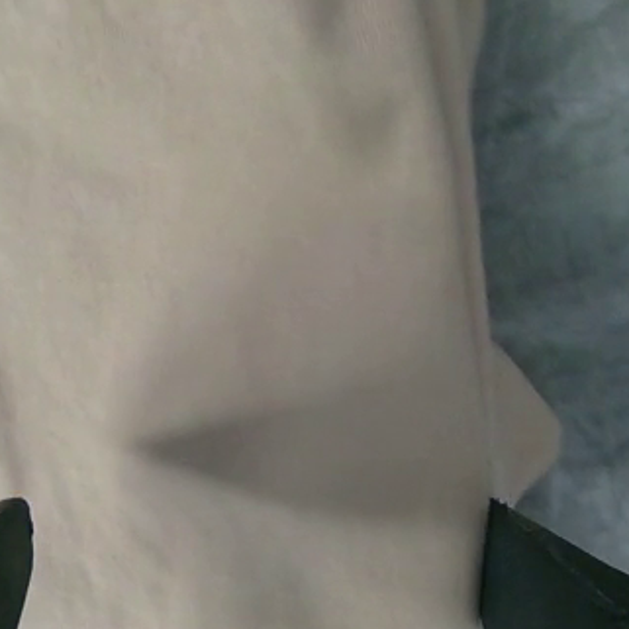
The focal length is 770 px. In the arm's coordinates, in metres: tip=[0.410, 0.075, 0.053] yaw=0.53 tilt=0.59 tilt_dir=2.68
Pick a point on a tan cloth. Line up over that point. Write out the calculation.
Tan cloth: pixel (100, 240)
Spot straight below the gripper: (273, 487)
Offset right in the image ≈ -0.043 m
Offset up in the image ≈ 0.048 m
Image right, in the arm's axes = (cos(yaw), sin(yaw)) = (cos(0.53), sin(0.53)) = (0.863, 0.506)
Image up, in the arm's axes = (-sin(yaw), cos(yaw)) = (-0.506, 0.863)
Move = offset right · image right + offset up · image up = -0.043 · (0.863, 0.506) + 0.048 · (-0.506, 0.863) = (-0.061, 0.020) m
Target = tip + move = (0.410, 0.075) + (-0.061, 0.020) = (0.349, 0.095) m
Distance to move = √((-0.061)² + 0.020²) = 0.064 m
Lined up to begin with (within 0.02 m)? 0.064 ≥ 0.02, so no
